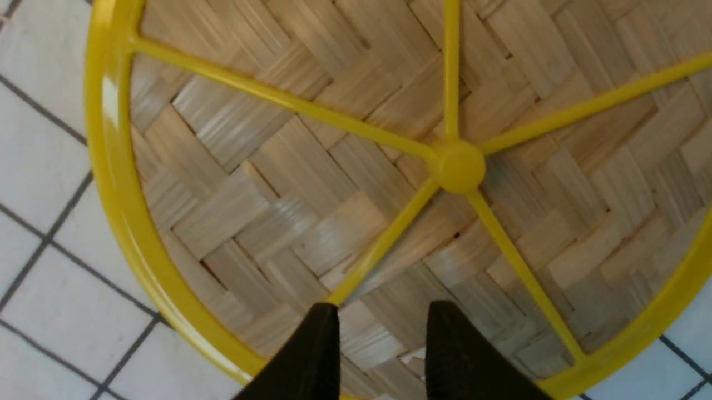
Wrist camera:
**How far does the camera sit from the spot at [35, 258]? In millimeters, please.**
Around 196 millimeters

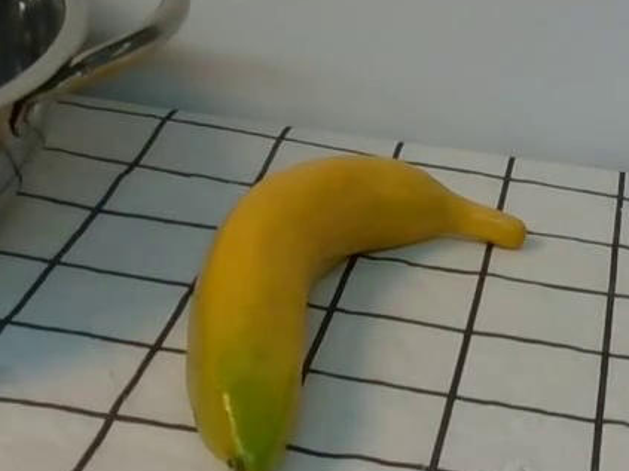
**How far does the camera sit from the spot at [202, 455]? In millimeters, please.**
Around 419 millimeters

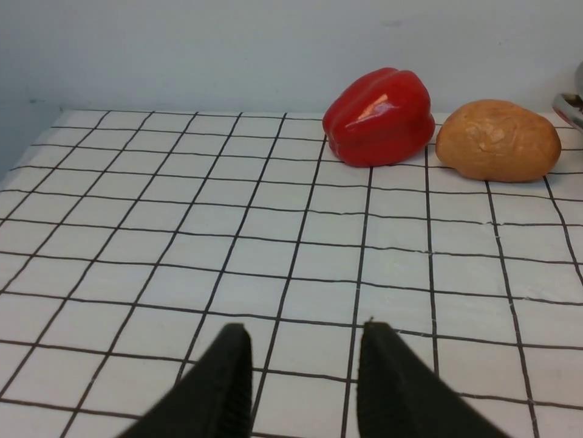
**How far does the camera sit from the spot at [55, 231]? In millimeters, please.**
Around 409 millimeters

